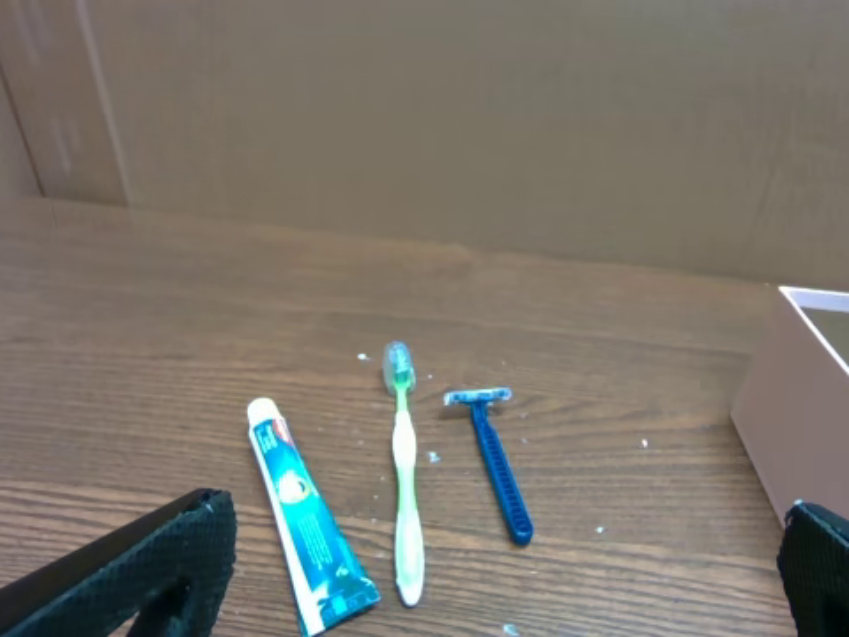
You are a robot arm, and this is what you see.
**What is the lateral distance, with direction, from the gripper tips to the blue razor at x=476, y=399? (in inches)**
Left: 0.7 inches.

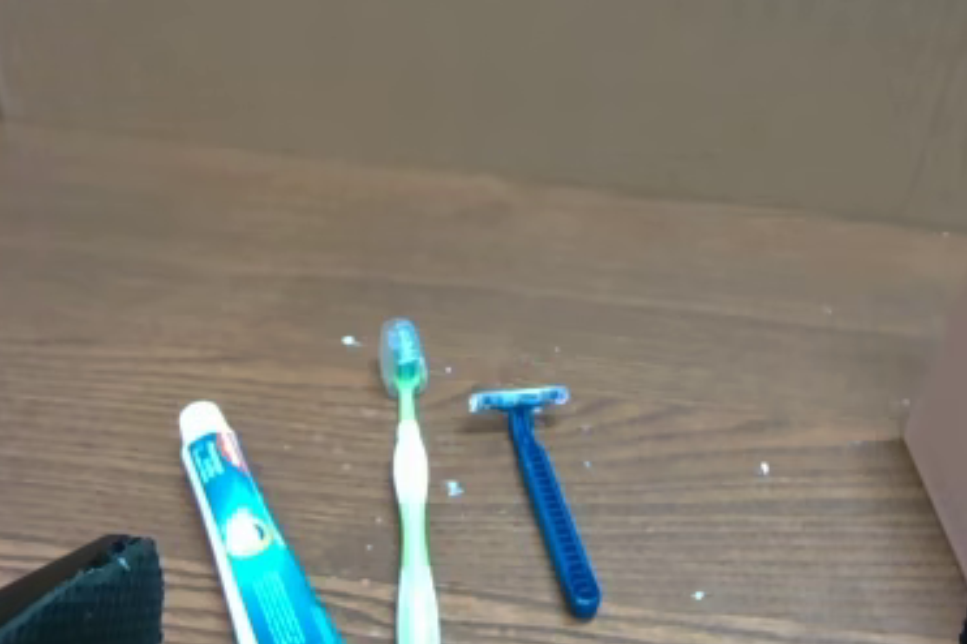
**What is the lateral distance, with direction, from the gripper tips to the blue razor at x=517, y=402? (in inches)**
Left: 0.7 inches.

